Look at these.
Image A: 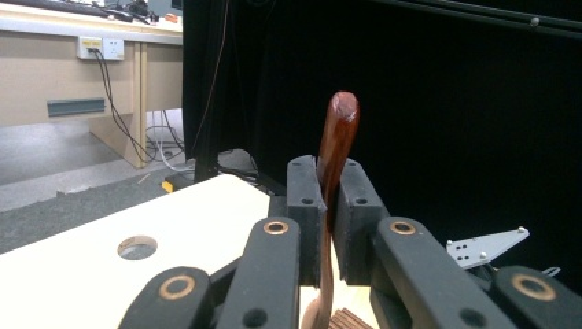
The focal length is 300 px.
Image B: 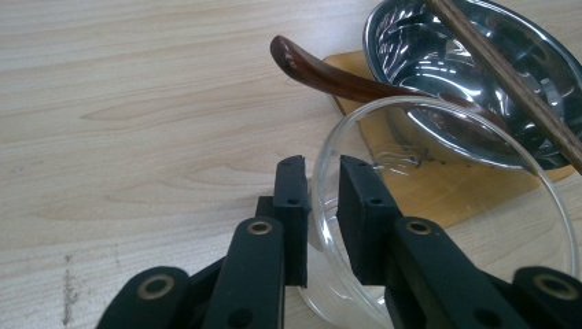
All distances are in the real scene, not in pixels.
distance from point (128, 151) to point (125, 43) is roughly 8.8 cm
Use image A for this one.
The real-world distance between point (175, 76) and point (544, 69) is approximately 151.3 cm.
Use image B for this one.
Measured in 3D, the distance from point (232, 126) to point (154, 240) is 7.8 cm.
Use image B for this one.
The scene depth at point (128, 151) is 16.7 cm.
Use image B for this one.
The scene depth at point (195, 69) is 20.2 cm.
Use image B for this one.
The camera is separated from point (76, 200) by 15.0 cm.
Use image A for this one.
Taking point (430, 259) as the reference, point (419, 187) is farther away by 100.9 cm.
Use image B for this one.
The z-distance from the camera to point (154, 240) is 14.6 cm.
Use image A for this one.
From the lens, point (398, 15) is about 100.6 cm away.
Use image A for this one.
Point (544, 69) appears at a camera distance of 79.9 cm.
